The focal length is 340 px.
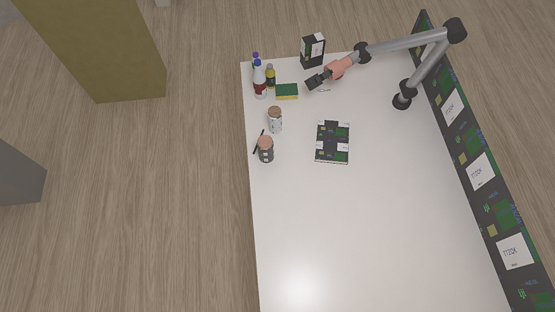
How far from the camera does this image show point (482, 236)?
1292 millimetres

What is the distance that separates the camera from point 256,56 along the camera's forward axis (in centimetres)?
161.3

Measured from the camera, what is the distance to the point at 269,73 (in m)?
1.551

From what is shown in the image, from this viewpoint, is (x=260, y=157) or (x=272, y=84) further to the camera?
(x=272, y=84)

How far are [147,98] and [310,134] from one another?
171.2 cm

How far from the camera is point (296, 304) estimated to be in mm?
1198

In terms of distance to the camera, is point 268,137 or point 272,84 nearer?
point 268,137

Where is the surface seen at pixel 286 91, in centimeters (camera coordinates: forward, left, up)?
(158.4, -4.0, 30.2)

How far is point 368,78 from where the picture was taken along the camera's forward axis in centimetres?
166.1

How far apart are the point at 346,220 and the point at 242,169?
1197 millimetres

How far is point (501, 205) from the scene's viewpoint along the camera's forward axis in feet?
3.829

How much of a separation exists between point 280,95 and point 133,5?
51.79 inches

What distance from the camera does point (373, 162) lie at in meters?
1.451

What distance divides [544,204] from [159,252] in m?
2.533

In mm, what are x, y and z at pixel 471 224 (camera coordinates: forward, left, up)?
(1318, -754, -268)

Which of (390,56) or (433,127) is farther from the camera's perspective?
(390,56)

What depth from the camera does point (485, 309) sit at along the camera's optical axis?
46.45 inches

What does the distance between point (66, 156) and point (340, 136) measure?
6.797 feet

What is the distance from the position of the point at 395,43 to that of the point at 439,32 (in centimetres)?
15.9

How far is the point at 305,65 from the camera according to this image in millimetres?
1660

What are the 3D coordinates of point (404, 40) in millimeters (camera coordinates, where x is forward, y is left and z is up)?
(1295, -487, 443)

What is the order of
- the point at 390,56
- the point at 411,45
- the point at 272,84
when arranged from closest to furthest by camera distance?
1. the point at 411,45
2. the point at 272,84
3. the point at 390,56

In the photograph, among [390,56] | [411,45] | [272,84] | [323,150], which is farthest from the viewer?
[390,56]
